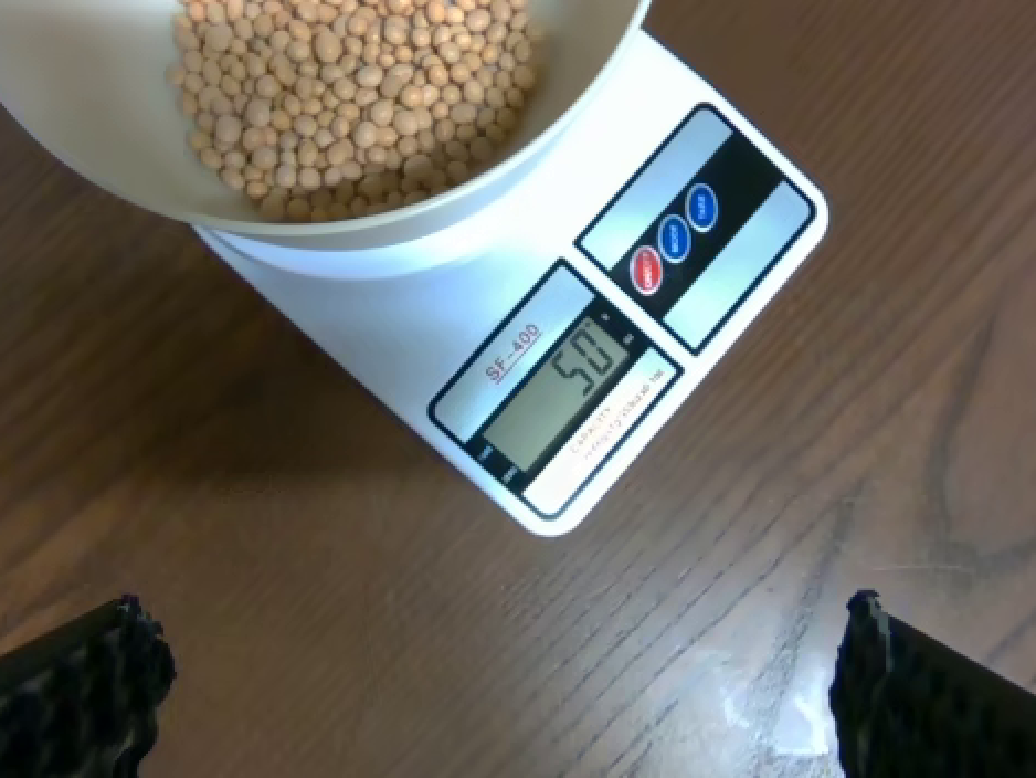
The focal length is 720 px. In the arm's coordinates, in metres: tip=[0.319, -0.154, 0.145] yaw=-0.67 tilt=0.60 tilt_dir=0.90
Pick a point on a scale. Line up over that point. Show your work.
Scale: at (458, 354)
Where the gripper would land: (506, 558)
Error right in the image ≈ -0.016 m
Error up in the image ≈ 0.067 m
Image right, in the arm's axes = (cos(yaw), sin(yaw)) = (cos(-0.67), sin(-0.67)) = (0.784, -0.621)
Image up, in the arm's axes = (-sin(yaw), cos(yaw)) = (0.621, 0.784)
Move = error right × image right + error up × image up = -0.016 × (0.784, -0.621) + 0.067 × (0.621, 0.784) = (0.029, 0.062) m
Goal = tip + move = (0.319, -0.154) + (0.029, 0.062) = (0.348, -0.092) m
Distance to move = √(0.029² + 0.062²) = 0.068 m
Lined up before the move (within 0.02 m)? 0.068 ≥ 0.02, so no
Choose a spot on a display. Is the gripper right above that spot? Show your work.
Display: at (584, 365)
Where the gripper would land: (506, 558)
Error right in the image ≈ 0.026 m
Error up in the image ≈ 0.064 m
Image right, in the arm's axes = (cos(yaw), sin(yaw)) = (cos(-0.67), sin(-0.67)) = (0.784, -0.621)
Image up, in the arm's axes = (-sin(yaw), cos(yaw)) = (0.621, 0.784)
Move = error right × image right + error up × image up = 0.026 × (0.784, -0.621) + 0.064 × (0.621, 0.784) = (0.060, 0.034) m
Goal = tip + move = (0.319, -0.154) + (0.060, 0.034) = (0.379, -0.120) m
Distance to move = √(0.060² + 0.034²) = 0.069 m
Lined up (within 0.02 m)? 0.069 ≥ 0.02, so no
